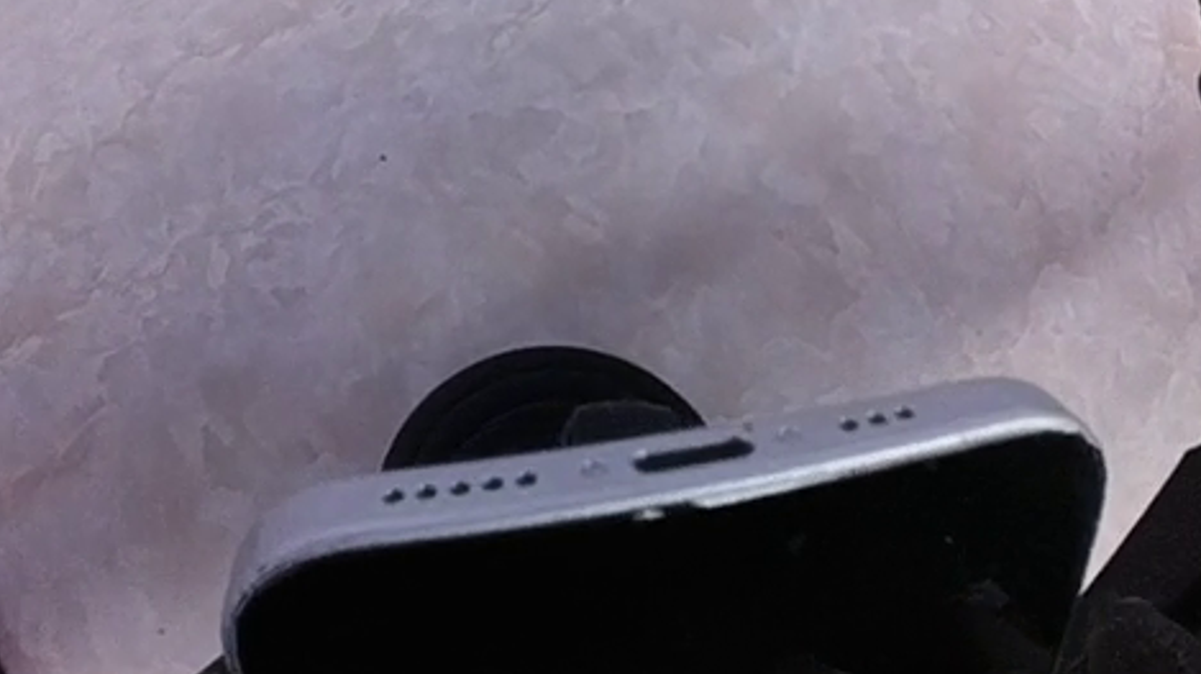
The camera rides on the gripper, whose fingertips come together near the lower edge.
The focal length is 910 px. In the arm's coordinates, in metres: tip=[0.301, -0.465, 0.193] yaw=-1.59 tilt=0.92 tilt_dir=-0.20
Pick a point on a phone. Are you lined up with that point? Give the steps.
Phone: pixel (667, 606)
Spot straight below the gripper: (704, 670)
Offset right in the image ≈ -0.012 m
Offset up in the image ≈ 0.008 m
Image right, in the arm's axes = (cos(yaw), sin(yaw)) = (cos(-1.59), sin(-1.59)) = (-0.019, -1.000)
Image up, in the arm's axes = (-sin(yaw), cos(yaw)) = (1.000, -0.019)
Move = offset right × image right + offset up × image up = -0.012 × (-0.019, -1.000) + 0.008 × (1.000, -0.019) = (0.008, 0.012) m
New position = tip + move = (0.301, -0.465) + (0.008, 0.012) = (0.309, -0.453) m
Length of the move = √(0.008² + 0.012²) = 0.014 m
Lined up (within 0.02 m)? 0.014 < 0.02, so yes
